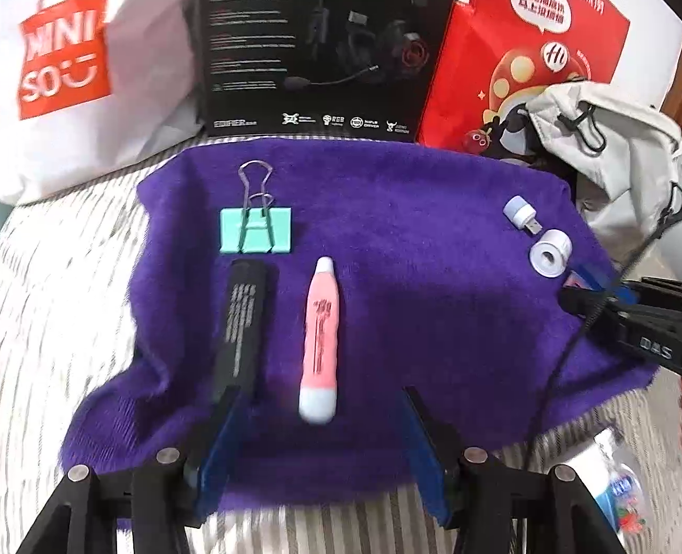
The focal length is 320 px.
How far does the spot at (x=346, y=241) lie from the point of view of this shot? Use mm. Just the number. 203
How far would I have to move to get from the small USB light near (x=523, y=214) to the pink pen near (x=321, y=340) in a straight line? Use mm. Just the number. 202
How far does the white jar near (x=550, y=260) sit from the spot at (x=512, y=233)? Use mm. Just the number. 42
In this picture, how far from the camera is the pink pen near (x=321, y=340)? Use mm. Just the number. 146
Tell me the distance from the camera to the purple towel near (x=405, y=313). Use mm. Just the number. 176
The black bar near (x=243, y=324) is how far from the camera? Use mm. Just the number. 146
Is the spot at (x=232, y=280) less than 90 millimetres away from where the picture was taken? Yes or no? no
What is the distance between the green binder clip near (x=255, y=230) and the black bar near (x=243, y=324), measured point to point? Use mm. Just the number. 62
